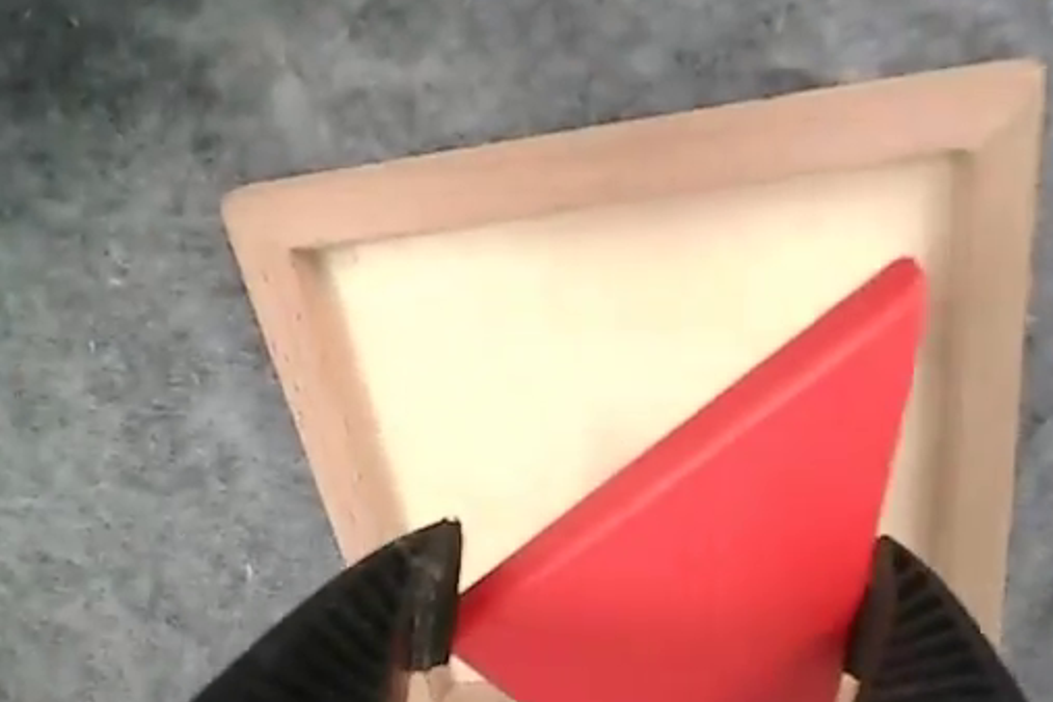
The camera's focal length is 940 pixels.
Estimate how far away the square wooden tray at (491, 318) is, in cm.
16.6
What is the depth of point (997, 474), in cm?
18.3
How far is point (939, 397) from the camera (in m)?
0.175
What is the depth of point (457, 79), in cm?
14.8
